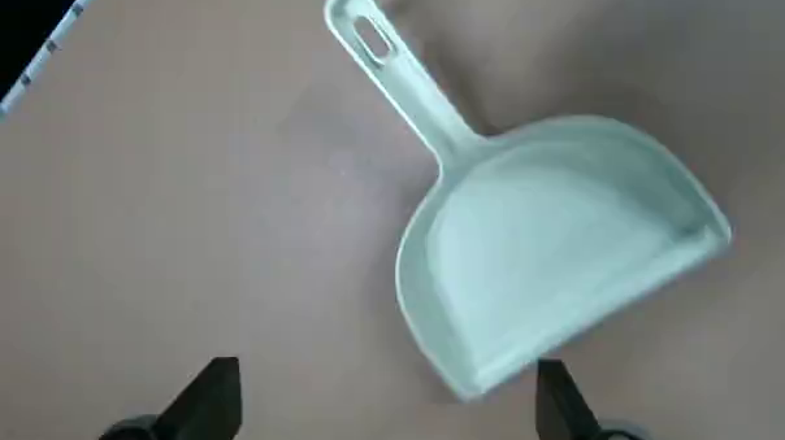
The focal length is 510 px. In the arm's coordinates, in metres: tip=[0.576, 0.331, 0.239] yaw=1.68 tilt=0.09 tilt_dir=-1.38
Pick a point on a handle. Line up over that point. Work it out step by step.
Handle: pixel (387, 62)
Going straight down, the gripper lands at: (441, 226)
Gap right in the image ≈ -0.032 m
Gap up in the image ≈ 0.118 m
Image right, in the arm's axes = (cos(yaw), sin(yaw)) = (cos(1.68), sin(1.68)) = (-0.109, 0.994)
Image up, in the arm's axes = (-sin(yaw), cos(yaw)) = (-0.994, -0.109)
Move = gap right × image right + gap up × image up = -0.032 × (-0.109, 0.994) + 0.118 × (-0.994, -0.109) = (-0.114, -0.045) m
Goal = tip + move = (0.576, 0.331) + (-0.114, -0.045) = (0.462, 0.286) m
Length of the move = √((-0.114)² + (-0.045)²) = 0.123 m
Lined up already (within 0.02 m)? 0.123 ≥ 0.02, so no
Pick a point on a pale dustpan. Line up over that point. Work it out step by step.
Pale dustpan: pixel (553, 221)
Going straight down, the gripper lands at: (441, 226)
Gap right in the image ≈ 0.085 m
Gap up in the image ≈ 0.006 m
Image right, in the arm's axes = (cos(yaw), sin(yaw)) = (cos(1.68), sin(1.68)) = (-0.109, 0.994)
Image up, in the arm's axes = (-sin(yaw), cos(yaw)) = (-0.994, -0.109)
Move = gap right × image right + gap up × image up = 0.085 × (-0.109, 0.994) + 0.006 × (-0.994, -0.109) = (-0.015, 0.084) m
Goal = tip + move = (0.576, 0.331) + (-0.015, 0.084) = (0.561, 0.415) m
Length of the move = √((-0.015)² + 0.084²) = 0.085 m
Lined up already (within 0.02 m)? 0.085 ≥ 0.02, so no
